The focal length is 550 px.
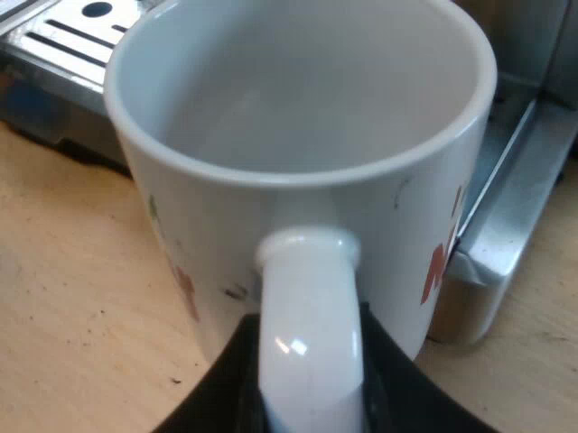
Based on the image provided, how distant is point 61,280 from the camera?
11.39 inches

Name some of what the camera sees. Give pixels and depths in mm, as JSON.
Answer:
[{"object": "wooden table", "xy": [72, 316], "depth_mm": 276}, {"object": "espresso machine", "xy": [506, 207], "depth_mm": 238}, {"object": "white mug", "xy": [298, 135], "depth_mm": 184}]

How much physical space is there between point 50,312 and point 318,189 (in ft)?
0.73

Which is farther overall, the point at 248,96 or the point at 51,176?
the point at 51,176

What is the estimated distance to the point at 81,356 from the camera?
0.26 metres

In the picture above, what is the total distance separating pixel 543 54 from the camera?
0.27 meters

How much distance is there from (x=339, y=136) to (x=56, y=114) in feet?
0.62

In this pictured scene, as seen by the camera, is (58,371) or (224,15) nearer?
(224,15)

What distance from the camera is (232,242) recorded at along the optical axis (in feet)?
0.37

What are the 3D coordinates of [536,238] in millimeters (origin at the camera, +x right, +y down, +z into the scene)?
(131, 7, 303)

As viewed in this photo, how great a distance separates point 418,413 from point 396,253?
5.6 cm

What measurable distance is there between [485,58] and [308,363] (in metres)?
0.08

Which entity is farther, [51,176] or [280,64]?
[51,176]

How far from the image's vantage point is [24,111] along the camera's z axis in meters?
0.32

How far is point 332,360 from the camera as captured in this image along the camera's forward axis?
0.283ft

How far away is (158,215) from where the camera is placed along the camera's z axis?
0.12 meters

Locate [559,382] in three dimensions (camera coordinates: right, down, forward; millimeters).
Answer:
(118, 70, 250)

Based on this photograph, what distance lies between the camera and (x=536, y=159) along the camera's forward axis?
258 millimetres
